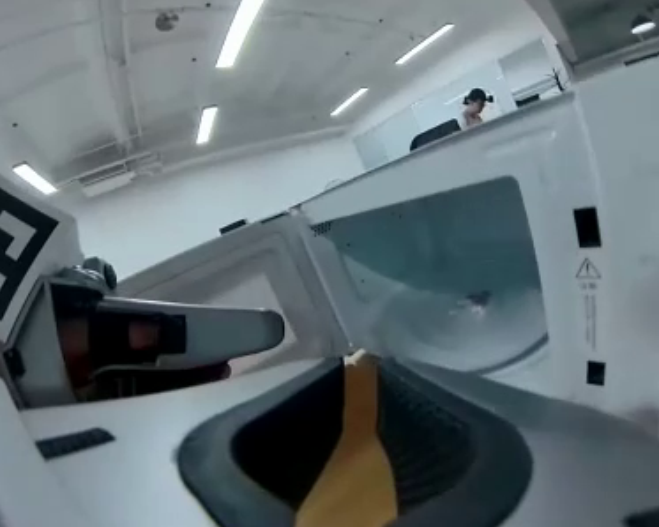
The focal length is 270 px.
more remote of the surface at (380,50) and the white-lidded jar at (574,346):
no white-lidded jar in this image
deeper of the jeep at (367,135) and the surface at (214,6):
not in frame
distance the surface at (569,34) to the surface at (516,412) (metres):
5.11
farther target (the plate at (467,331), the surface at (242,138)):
surface at (242,138)
